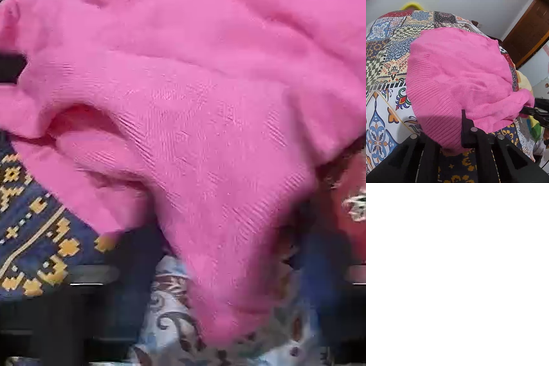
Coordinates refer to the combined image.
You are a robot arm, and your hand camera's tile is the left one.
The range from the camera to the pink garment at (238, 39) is 0.154 m.
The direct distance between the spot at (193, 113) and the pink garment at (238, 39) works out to 0.054 m.
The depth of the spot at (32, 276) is 0.154 m.
